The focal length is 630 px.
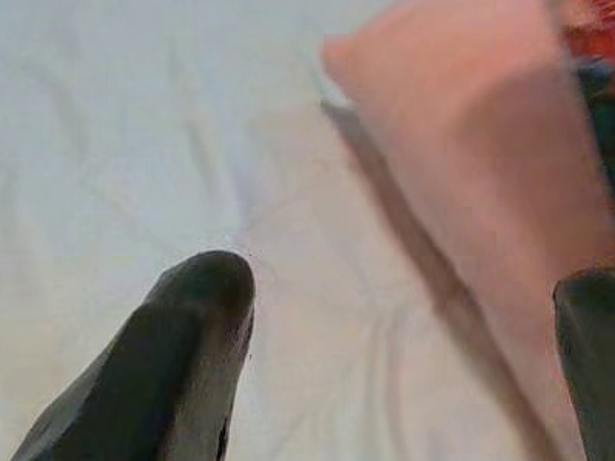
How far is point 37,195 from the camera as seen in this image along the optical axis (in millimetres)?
389

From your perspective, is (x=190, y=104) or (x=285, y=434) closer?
(x=285, y=434)

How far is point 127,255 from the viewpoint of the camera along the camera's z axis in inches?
13.79

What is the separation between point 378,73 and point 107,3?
33.8 cm

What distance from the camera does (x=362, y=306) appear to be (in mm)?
324

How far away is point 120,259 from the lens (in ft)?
1.14

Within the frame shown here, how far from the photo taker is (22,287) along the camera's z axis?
332 millimetres

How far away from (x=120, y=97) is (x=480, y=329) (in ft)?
1.02

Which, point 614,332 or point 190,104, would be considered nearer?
point 614,332

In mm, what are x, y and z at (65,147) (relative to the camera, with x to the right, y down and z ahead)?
(-158, -54, 426)

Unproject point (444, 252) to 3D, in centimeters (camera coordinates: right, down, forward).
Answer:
(7.5, 1.2, 34.1)

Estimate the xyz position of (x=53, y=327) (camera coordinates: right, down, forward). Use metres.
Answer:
(-0.122, 0.047, 0.312)

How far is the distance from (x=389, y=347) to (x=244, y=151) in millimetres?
180

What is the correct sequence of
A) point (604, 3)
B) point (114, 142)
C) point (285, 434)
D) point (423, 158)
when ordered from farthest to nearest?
point (114, 142) > point (423, 158) > point (285, 434) > point (604, 3)

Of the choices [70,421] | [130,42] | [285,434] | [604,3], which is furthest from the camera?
[130,42]

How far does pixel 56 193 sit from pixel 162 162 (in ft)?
0.22

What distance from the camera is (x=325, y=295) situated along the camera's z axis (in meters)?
0.33

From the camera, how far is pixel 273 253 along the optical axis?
0.35m

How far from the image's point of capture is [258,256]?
35.0 centimetres

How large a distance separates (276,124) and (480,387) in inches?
9.52

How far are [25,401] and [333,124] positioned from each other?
0.872 ft

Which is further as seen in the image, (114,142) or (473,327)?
(114,142)

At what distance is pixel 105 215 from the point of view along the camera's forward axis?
37.5cm
